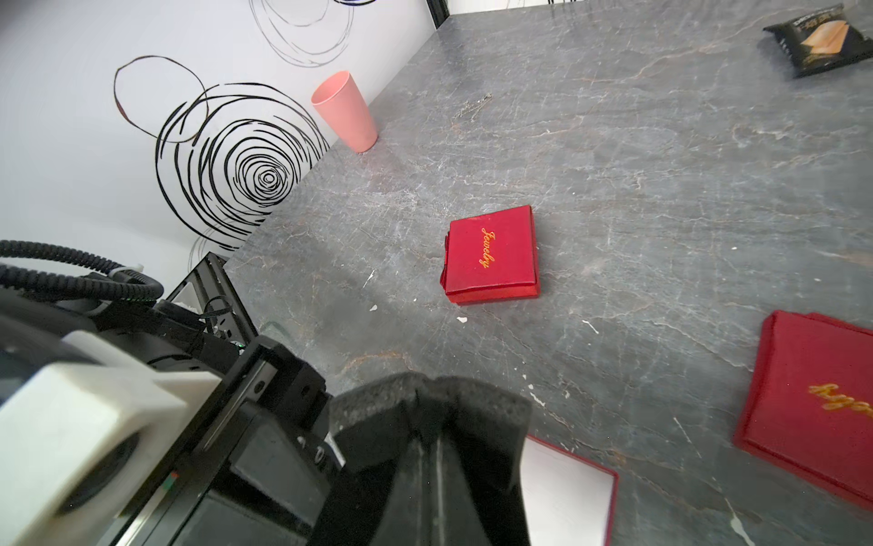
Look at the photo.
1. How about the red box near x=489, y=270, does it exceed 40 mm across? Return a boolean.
True
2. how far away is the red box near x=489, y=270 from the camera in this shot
About 29 cm
